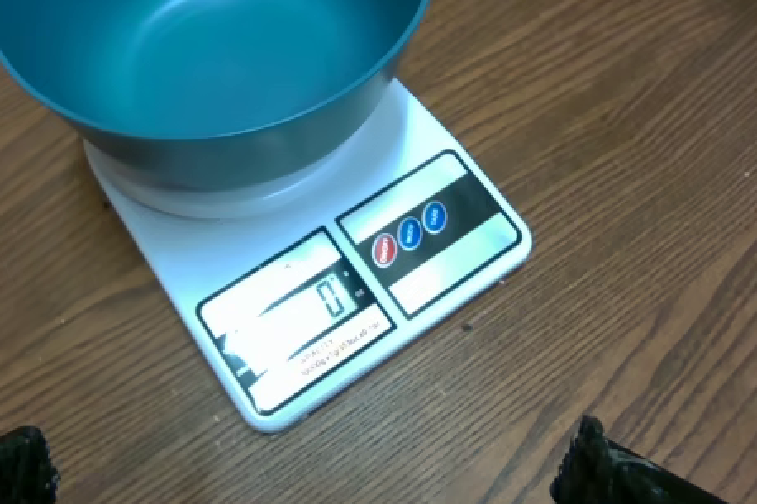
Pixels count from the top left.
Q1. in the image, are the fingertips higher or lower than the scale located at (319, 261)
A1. lower

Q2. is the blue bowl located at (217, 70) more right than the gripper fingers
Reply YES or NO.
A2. NO

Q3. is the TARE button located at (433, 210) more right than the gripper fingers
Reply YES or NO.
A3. YES

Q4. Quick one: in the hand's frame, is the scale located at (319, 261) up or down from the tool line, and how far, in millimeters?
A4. 29 millimeters down

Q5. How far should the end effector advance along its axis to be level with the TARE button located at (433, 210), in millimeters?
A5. 162 millimeters

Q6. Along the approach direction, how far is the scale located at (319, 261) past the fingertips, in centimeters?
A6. 14.3 centimeters

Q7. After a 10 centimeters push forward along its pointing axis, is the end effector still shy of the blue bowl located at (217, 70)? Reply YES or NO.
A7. YES

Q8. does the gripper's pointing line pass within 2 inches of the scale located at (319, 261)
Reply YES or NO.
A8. YES

